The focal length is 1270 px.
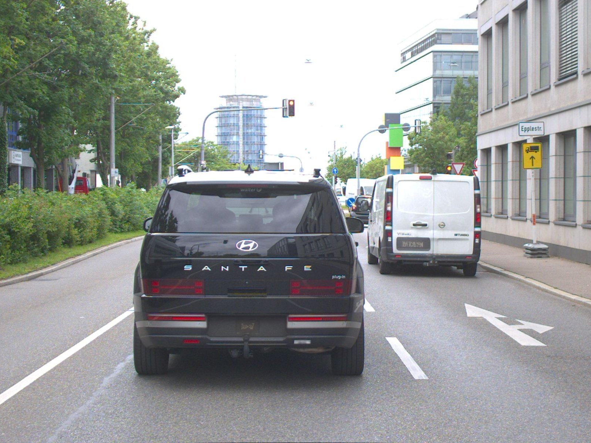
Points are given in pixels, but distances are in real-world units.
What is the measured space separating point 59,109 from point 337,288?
48903mm

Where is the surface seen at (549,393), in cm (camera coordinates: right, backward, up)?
(201, -1003, -135)

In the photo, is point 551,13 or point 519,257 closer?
point 519,257

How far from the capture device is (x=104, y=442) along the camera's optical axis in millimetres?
7933

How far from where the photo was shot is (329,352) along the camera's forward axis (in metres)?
9.31

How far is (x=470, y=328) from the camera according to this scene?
14.8 meters

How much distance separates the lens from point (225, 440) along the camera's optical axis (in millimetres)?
7999

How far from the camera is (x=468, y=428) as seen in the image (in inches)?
335

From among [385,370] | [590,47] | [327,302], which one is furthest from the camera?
[590,47]

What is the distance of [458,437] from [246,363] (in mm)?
1834

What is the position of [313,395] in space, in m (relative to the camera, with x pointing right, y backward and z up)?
(0.14, -9.84, -1.35)

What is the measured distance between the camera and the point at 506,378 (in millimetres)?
10739

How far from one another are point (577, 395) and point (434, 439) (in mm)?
2157

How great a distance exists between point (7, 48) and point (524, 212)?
19.0 metres

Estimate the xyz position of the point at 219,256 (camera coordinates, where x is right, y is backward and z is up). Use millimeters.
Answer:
(-555, -9188, -249)

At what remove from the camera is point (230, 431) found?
27.3 feet

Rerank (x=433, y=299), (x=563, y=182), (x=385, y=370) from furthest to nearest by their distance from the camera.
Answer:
(x=563, y=182)
(x=433, y=299)
(x=385, y=370)

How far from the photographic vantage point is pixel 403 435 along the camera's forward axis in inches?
323

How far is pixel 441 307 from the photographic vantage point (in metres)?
17.5

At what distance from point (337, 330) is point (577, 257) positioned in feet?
62.4

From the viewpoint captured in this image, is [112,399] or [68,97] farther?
[68,97]

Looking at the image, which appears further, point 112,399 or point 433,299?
point 433,299

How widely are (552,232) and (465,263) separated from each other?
7.58 metres
